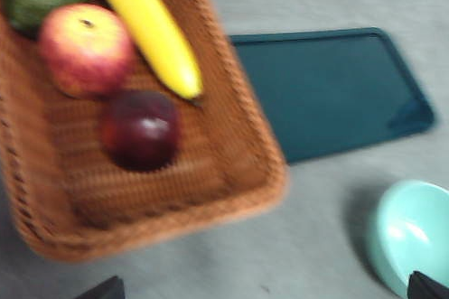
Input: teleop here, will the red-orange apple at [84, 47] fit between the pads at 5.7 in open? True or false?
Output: True.
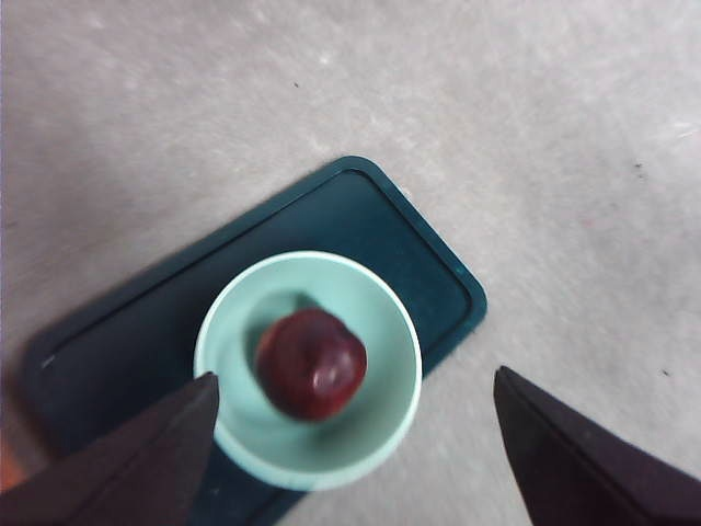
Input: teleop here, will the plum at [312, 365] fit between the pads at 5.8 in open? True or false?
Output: True.
